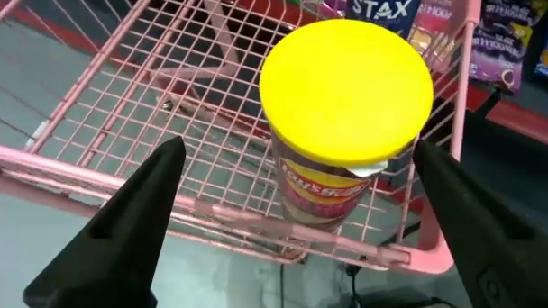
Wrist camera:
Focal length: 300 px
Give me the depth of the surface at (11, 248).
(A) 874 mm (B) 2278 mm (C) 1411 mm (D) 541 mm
(A) 874 mm

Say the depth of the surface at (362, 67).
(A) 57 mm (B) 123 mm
(B) 123 mm

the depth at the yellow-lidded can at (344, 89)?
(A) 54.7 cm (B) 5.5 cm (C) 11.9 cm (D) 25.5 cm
(C) 11.9 cm

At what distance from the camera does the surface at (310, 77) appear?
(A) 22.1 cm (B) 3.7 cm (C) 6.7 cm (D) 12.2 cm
(D) 12.2 cm

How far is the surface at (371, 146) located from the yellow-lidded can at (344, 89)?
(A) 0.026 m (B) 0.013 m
(A) 0.026 m

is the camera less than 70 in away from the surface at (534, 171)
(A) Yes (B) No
(A) Yes

